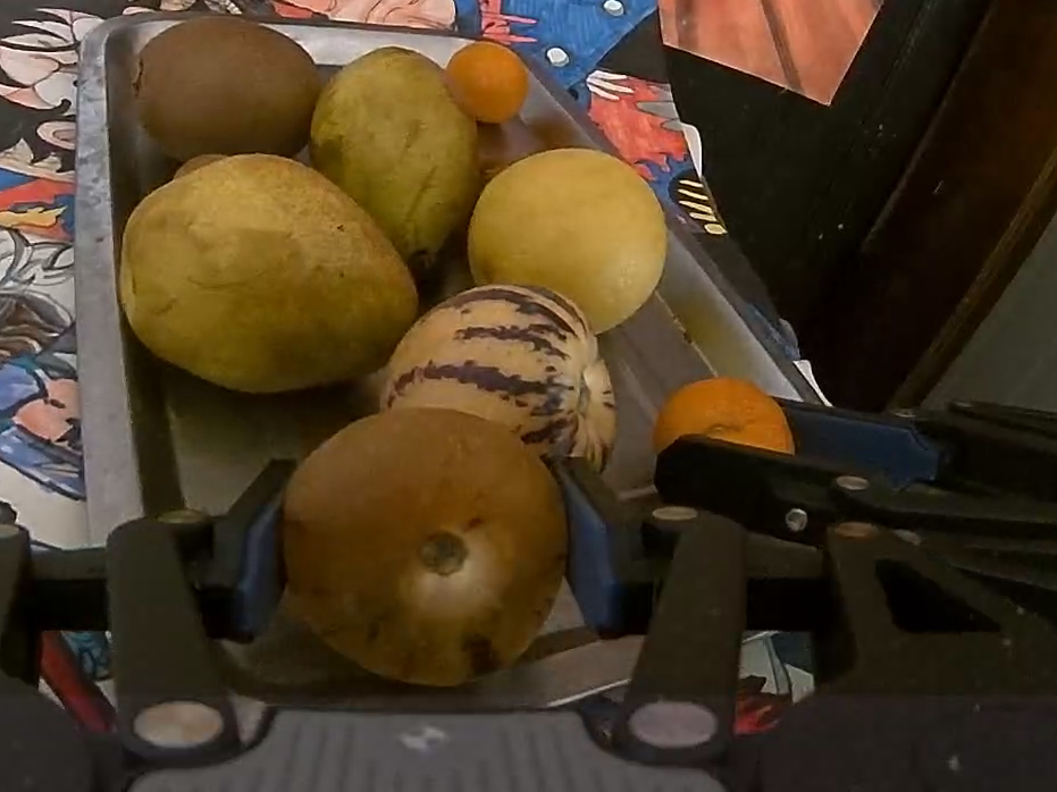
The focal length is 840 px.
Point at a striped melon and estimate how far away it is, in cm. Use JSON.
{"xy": [510, 356], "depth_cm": 16.5}
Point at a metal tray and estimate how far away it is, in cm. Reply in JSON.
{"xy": [169, 438], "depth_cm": 18.3}
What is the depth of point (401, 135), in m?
0.243
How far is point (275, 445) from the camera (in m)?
0.193
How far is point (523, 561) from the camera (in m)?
0.121
